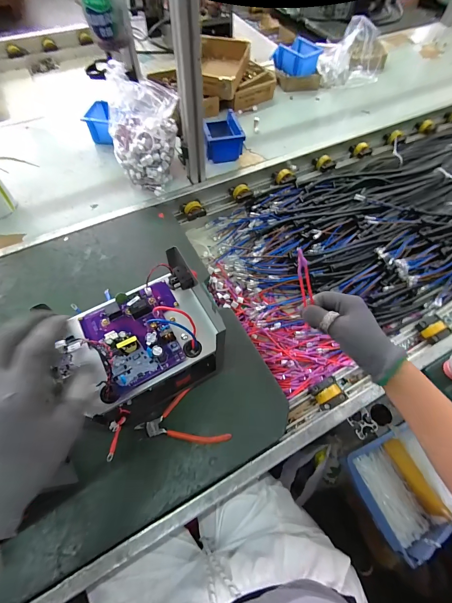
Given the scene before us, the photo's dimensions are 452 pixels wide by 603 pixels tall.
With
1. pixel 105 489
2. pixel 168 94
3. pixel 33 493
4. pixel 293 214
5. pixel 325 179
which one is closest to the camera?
pixel 33 493

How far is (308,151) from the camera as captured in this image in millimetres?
860

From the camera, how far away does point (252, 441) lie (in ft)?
1.525

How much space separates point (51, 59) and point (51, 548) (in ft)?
5.433

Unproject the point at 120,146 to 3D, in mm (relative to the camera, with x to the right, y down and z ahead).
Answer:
(-250, -369, 680)

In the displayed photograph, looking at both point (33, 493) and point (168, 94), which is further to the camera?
point (168, 94)

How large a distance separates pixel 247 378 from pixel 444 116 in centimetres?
119.7

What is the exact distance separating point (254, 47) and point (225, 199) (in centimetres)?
91.7

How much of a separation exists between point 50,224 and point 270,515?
2.526 ft

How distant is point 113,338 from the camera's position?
0.385 m

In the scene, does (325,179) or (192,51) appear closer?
(192,51)

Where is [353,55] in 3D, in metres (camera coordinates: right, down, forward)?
(0.455, -0.877, 1.019)

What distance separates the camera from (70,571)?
0.385m

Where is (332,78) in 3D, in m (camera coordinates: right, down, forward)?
(0.378, -0.786, 1.012)

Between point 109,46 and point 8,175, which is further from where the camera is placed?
point 8,175

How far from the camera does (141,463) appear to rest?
438mm

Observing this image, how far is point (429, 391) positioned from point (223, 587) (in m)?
0.380

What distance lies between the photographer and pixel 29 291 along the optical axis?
0.593m

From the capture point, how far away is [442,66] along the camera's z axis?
119.8 centimetres

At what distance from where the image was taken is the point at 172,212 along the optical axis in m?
0.760

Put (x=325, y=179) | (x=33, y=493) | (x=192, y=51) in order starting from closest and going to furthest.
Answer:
(x=33, y=493) → (x=192, y=51) → (x=325, y=179)

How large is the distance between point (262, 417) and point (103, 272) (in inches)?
17.26

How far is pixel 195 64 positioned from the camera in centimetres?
54.3
